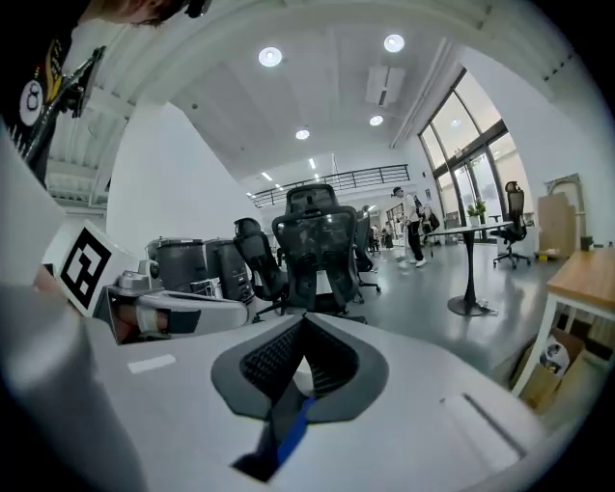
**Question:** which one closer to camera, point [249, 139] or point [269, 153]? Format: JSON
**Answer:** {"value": "point [249, 139]"}

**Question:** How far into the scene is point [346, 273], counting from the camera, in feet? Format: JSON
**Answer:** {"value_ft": 3.1}

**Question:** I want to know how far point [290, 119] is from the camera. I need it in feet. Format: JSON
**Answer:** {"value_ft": 12.8}

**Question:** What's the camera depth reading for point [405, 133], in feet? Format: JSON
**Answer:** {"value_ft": 13.0}

